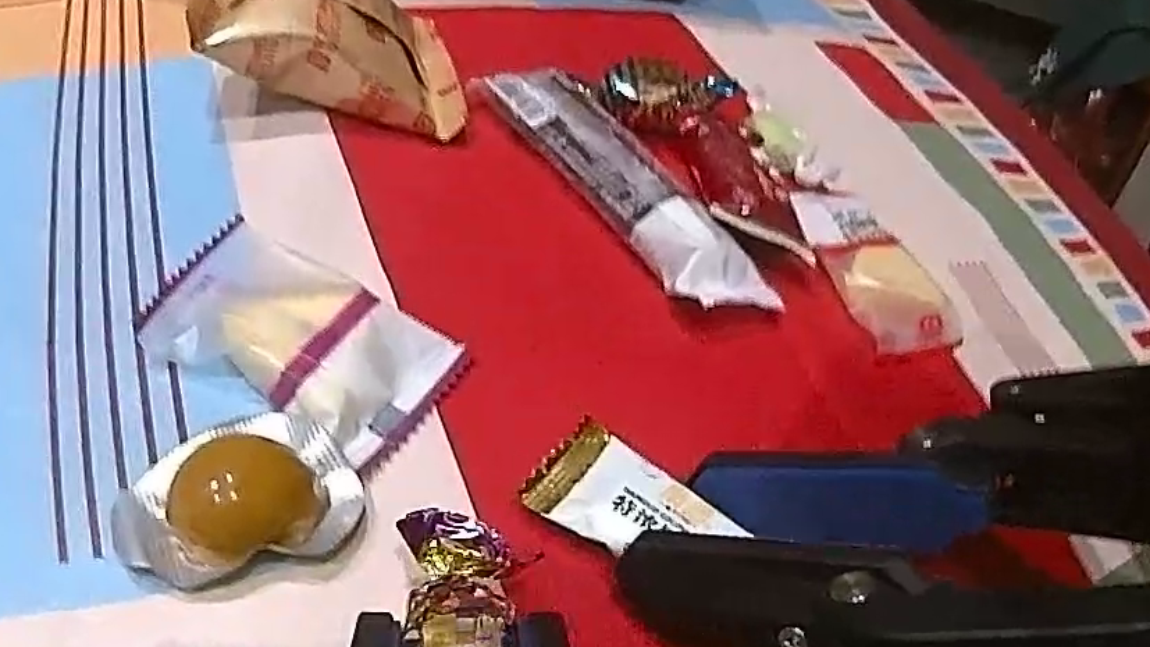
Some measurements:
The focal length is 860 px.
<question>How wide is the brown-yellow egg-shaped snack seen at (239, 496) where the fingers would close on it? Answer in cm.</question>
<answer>2.8</answer>
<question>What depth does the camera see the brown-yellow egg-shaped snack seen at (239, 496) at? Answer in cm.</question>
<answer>14.6</answer>
